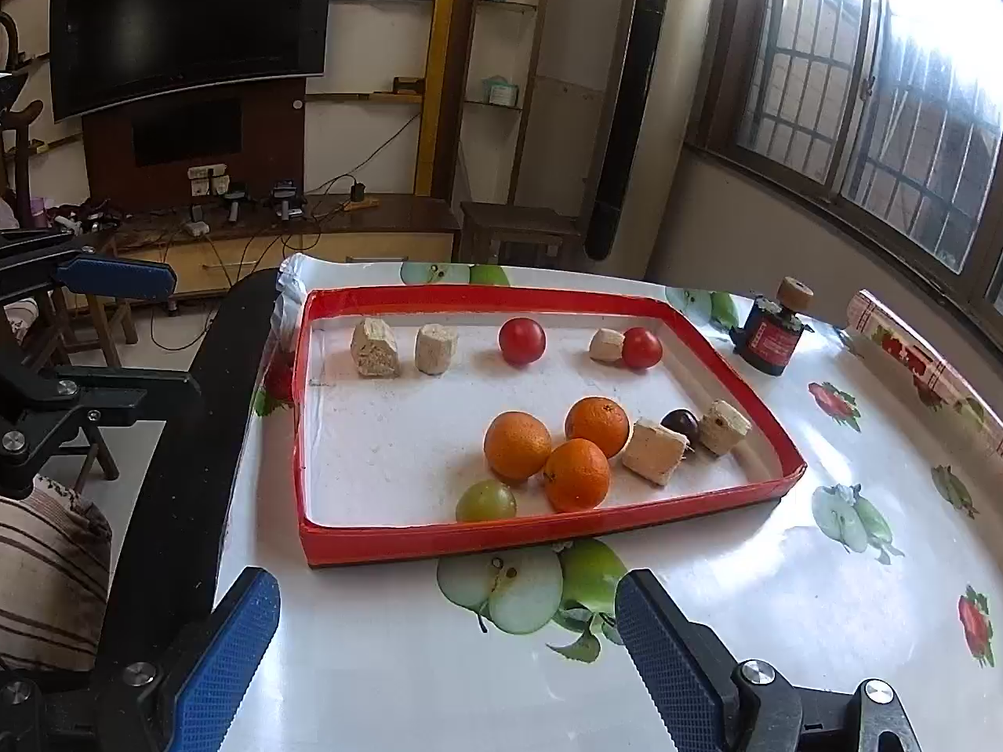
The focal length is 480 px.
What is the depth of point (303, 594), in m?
0.192
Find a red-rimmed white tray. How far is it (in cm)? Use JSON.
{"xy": [386, 455], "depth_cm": 25.3}
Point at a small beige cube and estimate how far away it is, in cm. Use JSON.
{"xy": [656, 448], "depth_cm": 24.7}
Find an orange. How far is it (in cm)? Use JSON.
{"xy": [578, 470], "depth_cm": 22.1}
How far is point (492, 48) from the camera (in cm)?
150.1
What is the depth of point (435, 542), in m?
0.196
